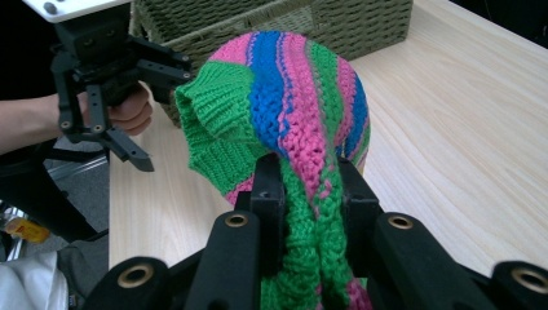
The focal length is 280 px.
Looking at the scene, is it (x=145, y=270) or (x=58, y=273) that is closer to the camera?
(x=145, y=270)

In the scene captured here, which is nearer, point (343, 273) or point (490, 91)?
point (343, 273)

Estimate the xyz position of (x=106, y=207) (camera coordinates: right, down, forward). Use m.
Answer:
(-0.689, 0.217, 1.152)

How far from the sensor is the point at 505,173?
0.278 m

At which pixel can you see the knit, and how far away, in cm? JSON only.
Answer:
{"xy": [291, 110], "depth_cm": 9.2}

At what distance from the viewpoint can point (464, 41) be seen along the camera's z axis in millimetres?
402

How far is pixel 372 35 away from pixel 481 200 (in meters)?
0.268

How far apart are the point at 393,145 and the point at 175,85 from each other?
24.4 cm

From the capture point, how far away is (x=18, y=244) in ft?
3.508

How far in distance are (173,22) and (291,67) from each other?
1.666ft

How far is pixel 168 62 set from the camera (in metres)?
0.266

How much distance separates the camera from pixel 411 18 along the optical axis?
462mm

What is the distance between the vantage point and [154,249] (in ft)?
1.007

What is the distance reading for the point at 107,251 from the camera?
0.418 meters

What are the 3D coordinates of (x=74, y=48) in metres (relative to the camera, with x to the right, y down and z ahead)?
(-0.155, -0.083, 0.217)

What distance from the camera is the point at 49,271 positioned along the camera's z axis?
400 mm

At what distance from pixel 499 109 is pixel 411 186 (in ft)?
0.495

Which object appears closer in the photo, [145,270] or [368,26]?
[145,270]
